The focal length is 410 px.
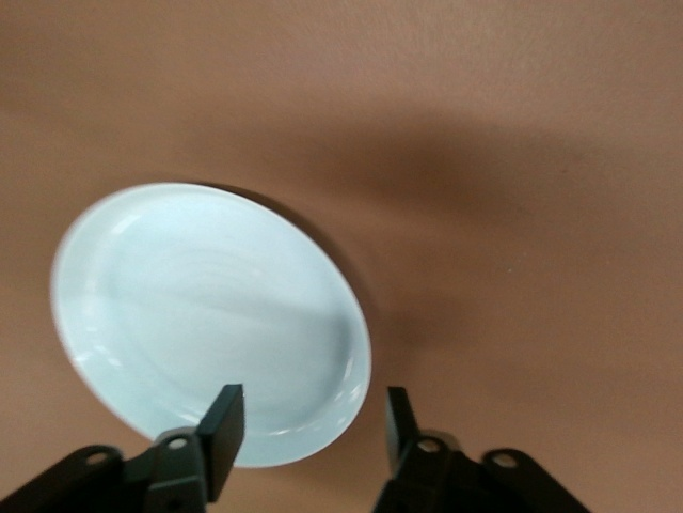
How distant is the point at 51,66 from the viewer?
0.201 m

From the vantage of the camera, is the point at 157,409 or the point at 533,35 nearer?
the point at 533,35

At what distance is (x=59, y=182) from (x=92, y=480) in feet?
0.612

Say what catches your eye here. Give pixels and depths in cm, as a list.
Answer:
- pale blue plate (204, 321): 24.6 cm

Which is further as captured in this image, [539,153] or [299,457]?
[299,457]

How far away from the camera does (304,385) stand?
0.249 metres

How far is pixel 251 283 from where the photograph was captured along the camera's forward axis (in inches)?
9.00

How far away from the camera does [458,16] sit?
162mm

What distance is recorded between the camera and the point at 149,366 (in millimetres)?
268

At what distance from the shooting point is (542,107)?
17.0 cm

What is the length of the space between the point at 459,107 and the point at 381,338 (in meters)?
0.124

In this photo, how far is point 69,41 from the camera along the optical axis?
0.637ft

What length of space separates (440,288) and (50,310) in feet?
0.812

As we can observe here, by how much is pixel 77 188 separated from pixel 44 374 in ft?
0.505

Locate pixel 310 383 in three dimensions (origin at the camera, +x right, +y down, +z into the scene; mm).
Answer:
(-21, 75, 247)

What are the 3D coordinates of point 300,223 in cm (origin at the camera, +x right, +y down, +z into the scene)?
(-2.2, -1.7, 21.0)

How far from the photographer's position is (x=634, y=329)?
200 millimetres

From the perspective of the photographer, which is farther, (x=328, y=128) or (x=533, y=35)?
(x=328, y=128)
